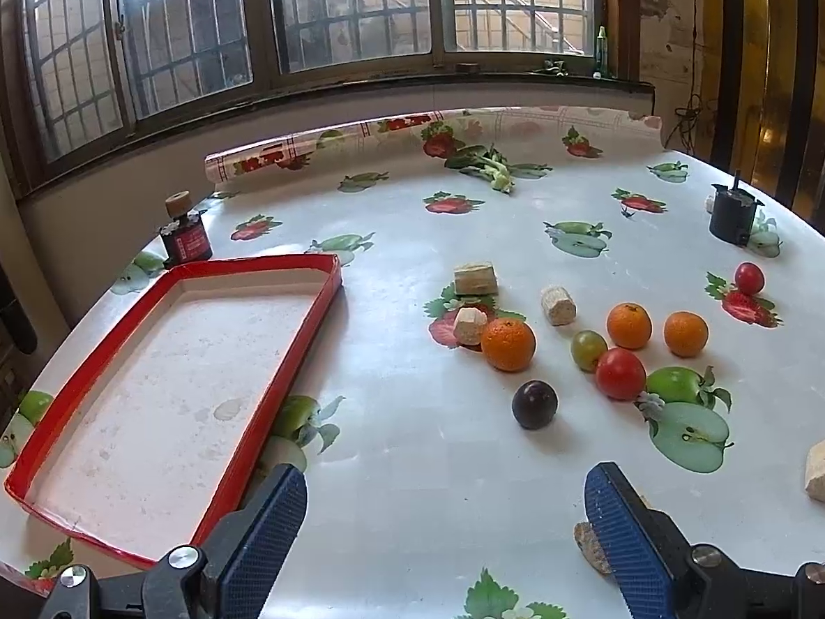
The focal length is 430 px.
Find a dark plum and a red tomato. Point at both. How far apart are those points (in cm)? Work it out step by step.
Dark plum: at (535, 405), depth ~ 23.9 cm
Red tomato: at (619, 373), depth ~ 25.0 cm
Difference in the image plane ~ 5.9 cm
Depth difference = 25.0 - 23.9 = 1.1 cm
Distance = sqrt(difference in the image plane**2 + depth difference**2) = sqrt(5.9**2 + 1.1**2) = 6.0 cm
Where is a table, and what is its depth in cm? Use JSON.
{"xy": [396, 488], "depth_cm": 22.3}
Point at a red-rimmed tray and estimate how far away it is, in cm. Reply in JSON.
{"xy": [176, 384], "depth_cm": 29.3}
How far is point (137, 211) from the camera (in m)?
1.372
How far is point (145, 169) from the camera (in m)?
1.272
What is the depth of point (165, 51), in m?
1.158
